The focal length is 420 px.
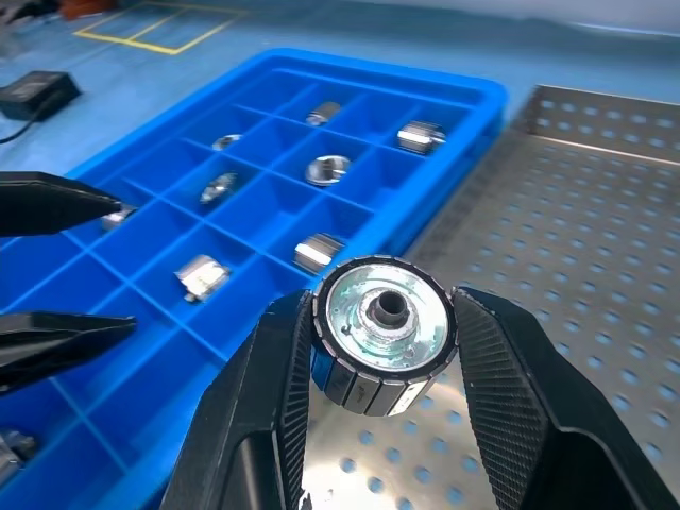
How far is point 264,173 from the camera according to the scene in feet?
0.984

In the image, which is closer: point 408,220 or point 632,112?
point 408,220

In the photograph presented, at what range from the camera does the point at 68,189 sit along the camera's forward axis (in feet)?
0.538

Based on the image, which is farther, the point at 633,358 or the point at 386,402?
the point at 633,358

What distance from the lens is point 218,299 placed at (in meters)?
0.227

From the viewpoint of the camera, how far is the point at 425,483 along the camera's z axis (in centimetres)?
18.2

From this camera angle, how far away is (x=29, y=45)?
840mm

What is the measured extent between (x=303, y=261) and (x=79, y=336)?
0.141m

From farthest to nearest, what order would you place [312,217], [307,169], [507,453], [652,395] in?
[307,169] > [312,217] > [652,395] > [507,453]

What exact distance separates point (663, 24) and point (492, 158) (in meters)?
0.281

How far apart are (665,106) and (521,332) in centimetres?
30.1

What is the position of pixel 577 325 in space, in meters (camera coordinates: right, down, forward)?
(0.132, 0.039, 0.223)

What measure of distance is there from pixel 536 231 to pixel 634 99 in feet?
0.398

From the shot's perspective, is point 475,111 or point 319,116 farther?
point 319,116

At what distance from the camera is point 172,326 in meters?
0.257

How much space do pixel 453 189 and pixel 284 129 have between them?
0.517 ft

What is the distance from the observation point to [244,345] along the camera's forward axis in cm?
7.7

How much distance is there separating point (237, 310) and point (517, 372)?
0.628 ft

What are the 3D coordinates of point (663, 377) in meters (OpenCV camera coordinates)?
(0.159, 0.060, 0.197)

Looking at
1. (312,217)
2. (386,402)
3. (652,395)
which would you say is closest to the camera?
(386,402)

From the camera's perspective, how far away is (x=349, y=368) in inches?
3.59

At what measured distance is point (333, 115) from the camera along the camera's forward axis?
0.365 meters

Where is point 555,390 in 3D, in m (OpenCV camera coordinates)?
(0.034, 0.021, 0.063)
